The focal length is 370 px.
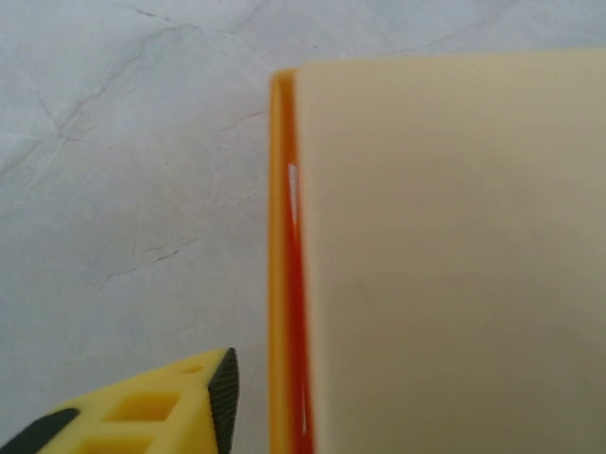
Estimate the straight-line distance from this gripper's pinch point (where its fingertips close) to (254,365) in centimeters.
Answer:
3.8

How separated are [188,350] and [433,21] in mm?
167

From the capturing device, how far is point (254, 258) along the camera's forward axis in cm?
13.5

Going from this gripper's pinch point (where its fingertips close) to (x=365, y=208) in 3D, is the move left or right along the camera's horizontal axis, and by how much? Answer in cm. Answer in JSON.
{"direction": "right", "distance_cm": 1.9}

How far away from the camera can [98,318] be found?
132 mm

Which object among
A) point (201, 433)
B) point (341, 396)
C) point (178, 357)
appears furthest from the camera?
point (178, 357)

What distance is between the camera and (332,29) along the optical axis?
16.2 centimetres

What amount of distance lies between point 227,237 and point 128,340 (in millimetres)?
49

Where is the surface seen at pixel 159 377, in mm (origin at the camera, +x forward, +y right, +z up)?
(74, -28, -30)

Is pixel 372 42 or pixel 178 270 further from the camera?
pixel 372 42

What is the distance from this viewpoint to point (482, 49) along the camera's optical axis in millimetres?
155

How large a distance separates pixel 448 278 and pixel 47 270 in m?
0.139

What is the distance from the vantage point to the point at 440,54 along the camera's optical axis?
15.6cm

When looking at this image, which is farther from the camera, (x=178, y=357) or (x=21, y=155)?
(x=21, y=155)

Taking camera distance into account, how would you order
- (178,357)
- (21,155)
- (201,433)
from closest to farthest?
1. (201,433)
2. (178,357)
3. (21,155)

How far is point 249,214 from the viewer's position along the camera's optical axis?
14.0 cm

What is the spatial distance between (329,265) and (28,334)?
4.38 inches

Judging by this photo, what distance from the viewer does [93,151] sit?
0.150 metres

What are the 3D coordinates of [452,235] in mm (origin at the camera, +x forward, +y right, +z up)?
(108, 45, -2)

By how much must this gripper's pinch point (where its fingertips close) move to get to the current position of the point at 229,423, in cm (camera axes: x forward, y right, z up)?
(0.1, -1.8, -1.4)

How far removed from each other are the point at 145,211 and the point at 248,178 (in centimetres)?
4.1

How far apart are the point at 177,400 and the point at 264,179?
93mm

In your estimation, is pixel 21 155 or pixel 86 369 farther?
pixel 21 155

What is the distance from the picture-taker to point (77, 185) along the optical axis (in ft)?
0.480

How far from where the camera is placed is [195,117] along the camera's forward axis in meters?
0.152

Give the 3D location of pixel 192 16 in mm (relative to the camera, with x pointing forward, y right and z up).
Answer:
(167, -48, 96)

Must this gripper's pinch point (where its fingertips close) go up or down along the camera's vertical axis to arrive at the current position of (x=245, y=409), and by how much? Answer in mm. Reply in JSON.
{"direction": "down", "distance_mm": 24}
